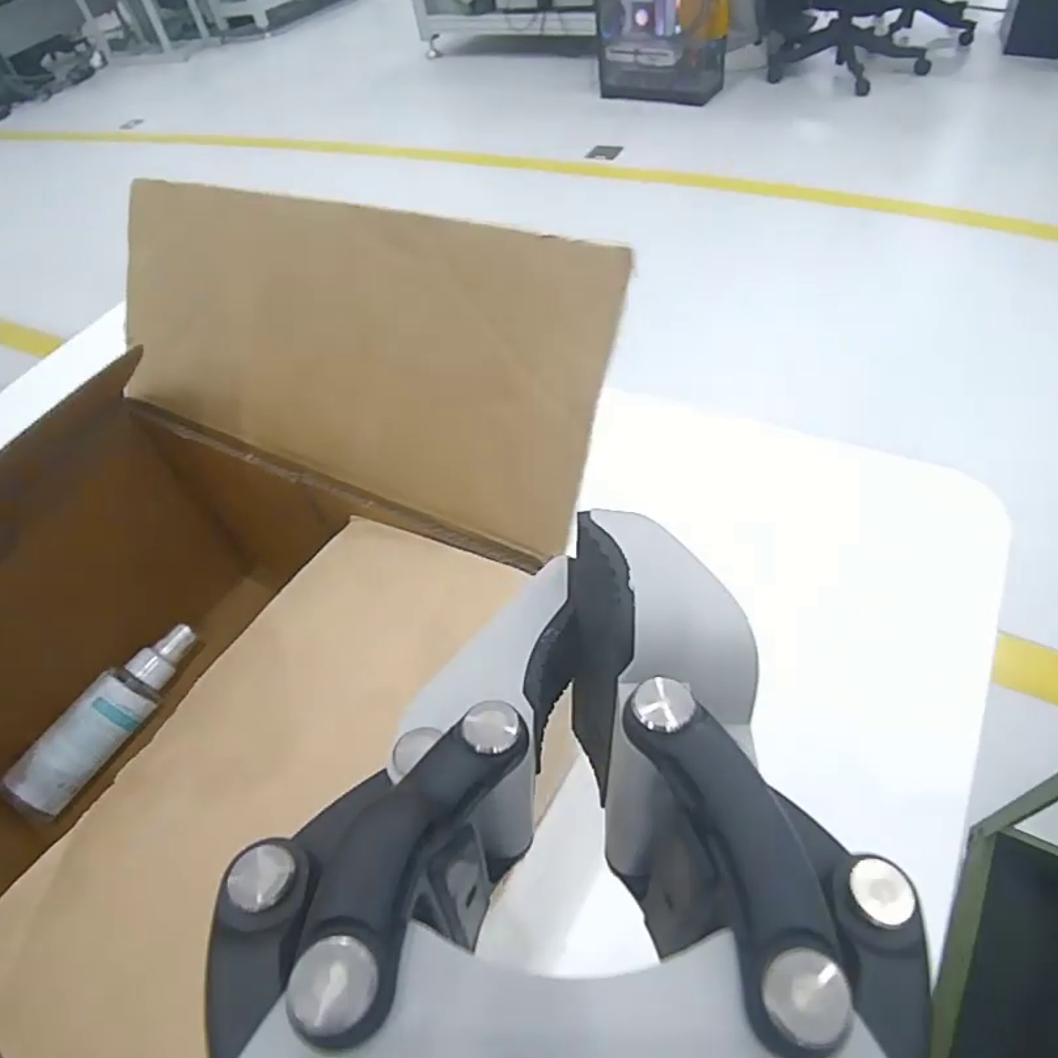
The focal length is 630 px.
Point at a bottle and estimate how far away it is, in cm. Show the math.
Location: (110, 712)
Endpoints: (80, 696), (126, 739)
Apparent size = √((126 − 80)² + (739 − 696)²) = 63 px
True size ≈ 3.8 cm
Distance = focal length × true size ÷ apparent size = 630 × 3.8 ÷ 63 = 38.0 cm
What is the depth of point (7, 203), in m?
2.738
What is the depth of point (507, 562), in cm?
26.4
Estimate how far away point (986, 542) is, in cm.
42.0
